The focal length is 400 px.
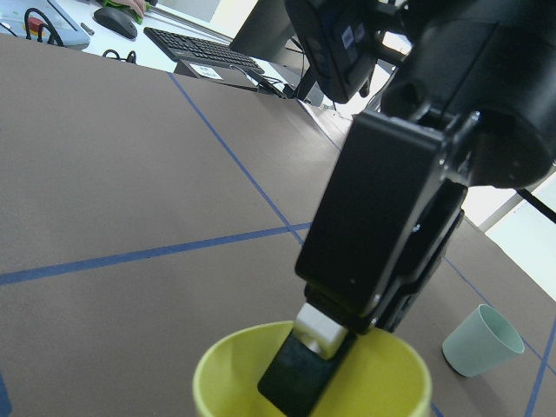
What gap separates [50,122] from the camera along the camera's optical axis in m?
0.47

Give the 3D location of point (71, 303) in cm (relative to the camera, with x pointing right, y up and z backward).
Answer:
(-16.9, -7.7, -33.0)

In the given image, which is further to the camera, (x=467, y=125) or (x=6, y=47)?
(x=6, y=47)

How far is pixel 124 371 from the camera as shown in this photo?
1.030 feet

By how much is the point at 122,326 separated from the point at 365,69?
0.915 ft

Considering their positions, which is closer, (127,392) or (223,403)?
(223,403)

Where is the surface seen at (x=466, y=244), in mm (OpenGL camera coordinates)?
(469, -86, -1004)

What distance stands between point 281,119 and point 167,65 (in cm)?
35.1

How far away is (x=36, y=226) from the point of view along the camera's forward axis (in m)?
0.36

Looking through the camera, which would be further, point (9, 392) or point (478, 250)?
point (478, 250)

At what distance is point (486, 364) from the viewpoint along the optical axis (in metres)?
0.55

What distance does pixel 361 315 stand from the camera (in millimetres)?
151

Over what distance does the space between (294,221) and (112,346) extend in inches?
13.86

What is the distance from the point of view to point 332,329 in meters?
0.15

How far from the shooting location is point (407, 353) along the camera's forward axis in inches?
6.02

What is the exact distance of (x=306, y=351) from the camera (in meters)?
0.15

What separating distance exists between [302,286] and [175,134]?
0.30 metres

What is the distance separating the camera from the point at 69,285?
1.117ft

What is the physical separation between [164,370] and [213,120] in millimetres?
486

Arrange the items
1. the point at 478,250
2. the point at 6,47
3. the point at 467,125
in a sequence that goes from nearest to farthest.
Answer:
the point at 467,125
the point at 6,47
the point at 478,250

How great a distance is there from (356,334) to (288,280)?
0.36m

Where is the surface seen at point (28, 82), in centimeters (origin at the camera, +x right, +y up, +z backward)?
(-31.3, 15.9, -50.3)

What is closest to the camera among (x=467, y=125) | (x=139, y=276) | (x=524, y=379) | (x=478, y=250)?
(x=467, y=125)
